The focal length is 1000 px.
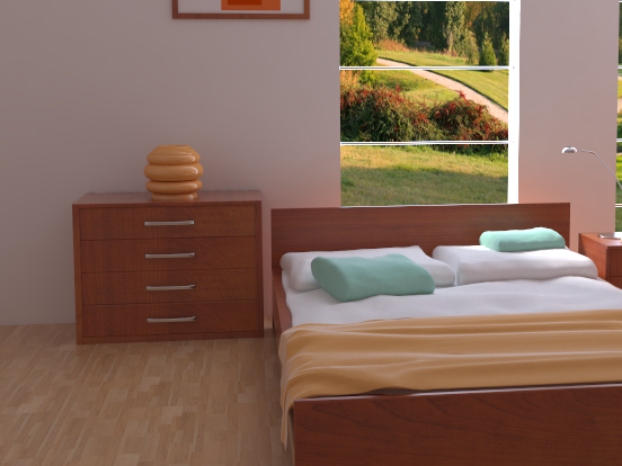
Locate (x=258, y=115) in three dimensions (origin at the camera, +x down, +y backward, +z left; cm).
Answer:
(-57, -480, 25)

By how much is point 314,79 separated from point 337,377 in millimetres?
2274

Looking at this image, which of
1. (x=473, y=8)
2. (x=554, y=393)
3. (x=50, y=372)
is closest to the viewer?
(x=554, y=393)

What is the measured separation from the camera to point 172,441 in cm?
328

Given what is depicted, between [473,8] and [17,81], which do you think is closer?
[17,81]

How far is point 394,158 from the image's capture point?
6.98 meters

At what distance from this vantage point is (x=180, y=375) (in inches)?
157

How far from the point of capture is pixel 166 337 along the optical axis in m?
4.51

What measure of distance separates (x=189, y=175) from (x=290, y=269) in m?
0.64

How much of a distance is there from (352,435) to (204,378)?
1.32 metres

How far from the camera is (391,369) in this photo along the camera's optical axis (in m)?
2.86

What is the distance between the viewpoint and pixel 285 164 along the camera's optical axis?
191 inches

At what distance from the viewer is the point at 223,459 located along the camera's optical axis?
3.12 metres

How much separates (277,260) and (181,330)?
21.0 inches

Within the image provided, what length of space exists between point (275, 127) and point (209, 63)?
436 millimetres

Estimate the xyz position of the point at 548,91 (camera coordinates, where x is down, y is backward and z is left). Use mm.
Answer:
(-702, -4876, -1180)

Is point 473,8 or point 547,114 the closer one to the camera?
point 547,114

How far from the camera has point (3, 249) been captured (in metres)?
4.81

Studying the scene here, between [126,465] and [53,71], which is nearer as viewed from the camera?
[126,465]

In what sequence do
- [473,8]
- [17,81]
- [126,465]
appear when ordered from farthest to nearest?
1. [473,8]
2. [17,81]
3. [126,465]

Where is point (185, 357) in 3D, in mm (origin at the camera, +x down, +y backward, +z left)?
(516, -4253, 520)

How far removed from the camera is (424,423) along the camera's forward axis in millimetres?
2748

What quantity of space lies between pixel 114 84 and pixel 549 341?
2541 millimetres
